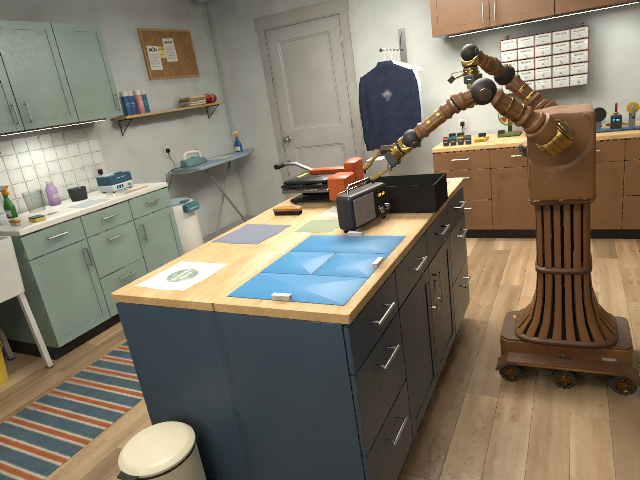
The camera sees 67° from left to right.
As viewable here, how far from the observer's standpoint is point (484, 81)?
1.688 m

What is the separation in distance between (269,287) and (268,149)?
13.317 feet

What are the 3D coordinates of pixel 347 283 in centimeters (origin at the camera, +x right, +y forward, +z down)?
(8.2, 144.7, 13.0)

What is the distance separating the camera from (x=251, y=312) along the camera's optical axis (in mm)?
1417

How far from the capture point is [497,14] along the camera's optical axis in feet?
12.085

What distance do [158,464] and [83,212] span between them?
2.161 metres

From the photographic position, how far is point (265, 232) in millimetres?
2132

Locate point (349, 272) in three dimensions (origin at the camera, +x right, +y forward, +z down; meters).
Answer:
(0.093, 1.529, 0.103)

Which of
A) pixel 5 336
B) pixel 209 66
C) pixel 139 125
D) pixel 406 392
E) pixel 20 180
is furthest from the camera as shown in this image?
pixel 209 66

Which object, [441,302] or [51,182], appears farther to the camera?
[51,182]

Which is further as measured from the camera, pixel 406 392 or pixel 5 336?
pixel 5 336

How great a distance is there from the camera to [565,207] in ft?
6.376

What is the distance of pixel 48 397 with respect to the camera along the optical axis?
8.811 feet

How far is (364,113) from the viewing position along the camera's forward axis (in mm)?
4170

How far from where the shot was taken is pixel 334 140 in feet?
16.369

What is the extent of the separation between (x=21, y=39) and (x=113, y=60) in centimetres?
105.6

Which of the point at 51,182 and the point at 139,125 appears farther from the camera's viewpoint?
the point at 139,125

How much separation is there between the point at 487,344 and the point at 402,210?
972 mm

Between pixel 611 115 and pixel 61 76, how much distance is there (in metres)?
3.902

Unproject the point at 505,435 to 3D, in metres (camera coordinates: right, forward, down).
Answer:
(0.736, 1.915, 0.776)

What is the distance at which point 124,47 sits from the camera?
421.1 cm

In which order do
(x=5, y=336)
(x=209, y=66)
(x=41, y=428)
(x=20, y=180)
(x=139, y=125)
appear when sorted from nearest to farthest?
1. (x=41, y=428)
2. (x=5, y=336)
3. (x=20, y=180)
4. (x=139, y=125)
5. (x=209, y=66)

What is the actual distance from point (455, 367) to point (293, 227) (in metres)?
1.078
